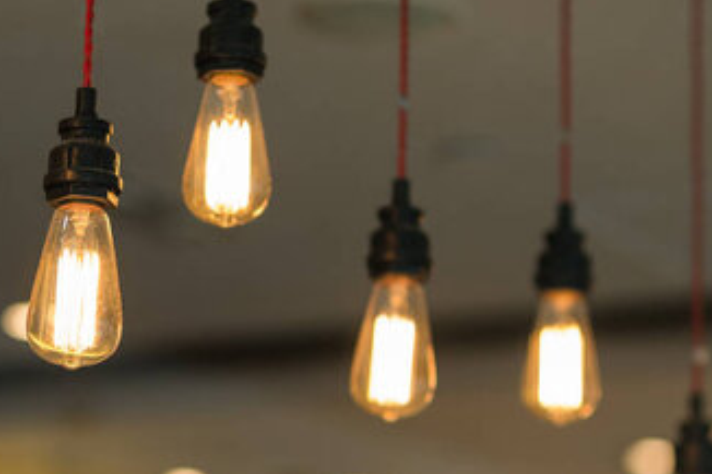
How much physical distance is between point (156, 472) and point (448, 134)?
435 cm

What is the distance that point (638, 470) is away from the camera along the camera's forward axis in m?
8.71

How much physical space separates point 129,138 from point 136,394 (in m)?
2.88

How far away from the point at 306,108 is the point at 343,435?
11.9ft

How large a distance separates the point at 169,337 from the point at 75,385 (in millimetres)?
877

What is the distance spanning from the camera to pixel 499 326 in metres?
6.58

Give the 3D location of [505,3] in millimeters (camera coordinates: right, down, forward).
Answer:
(197, -308, 4129)

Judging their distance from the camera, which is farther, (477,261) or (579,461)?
(579,461)

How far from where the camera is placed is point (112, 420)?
320 inches

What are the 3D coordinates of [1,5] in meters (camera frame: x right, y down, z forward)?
(-0.47, -0.31, 4.17)

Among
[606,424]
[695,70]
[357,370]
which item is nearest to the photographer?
[357,370]

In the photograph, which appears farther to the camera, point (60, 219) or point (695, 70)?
point (695, 70)

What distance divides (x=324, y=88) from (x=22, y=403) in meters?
3.51

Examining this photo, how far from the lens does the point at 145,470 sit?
9052 mm

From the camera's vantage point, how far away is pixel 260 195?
7.57ft

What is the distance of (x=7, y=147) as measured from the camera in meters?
4.99

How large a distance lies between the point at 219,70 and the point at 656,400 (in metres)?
5.19

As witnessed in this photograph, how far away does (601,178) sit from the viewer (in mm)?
5172

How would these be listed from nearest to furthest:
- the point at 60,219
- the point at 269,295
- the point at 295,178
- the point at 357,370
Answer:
the point at 60,219 → the point at 357,370 → the point at 295,178 → the point at 269,295

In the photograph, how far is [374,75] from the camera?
4.51 m

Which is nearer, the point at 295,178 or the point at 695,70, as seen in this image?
the point at 695,70

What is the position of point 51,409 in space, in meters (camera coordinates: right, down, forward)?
(-0.78, 0.44, 8.02)

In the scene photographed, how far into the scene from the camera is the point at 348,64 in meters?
4.45
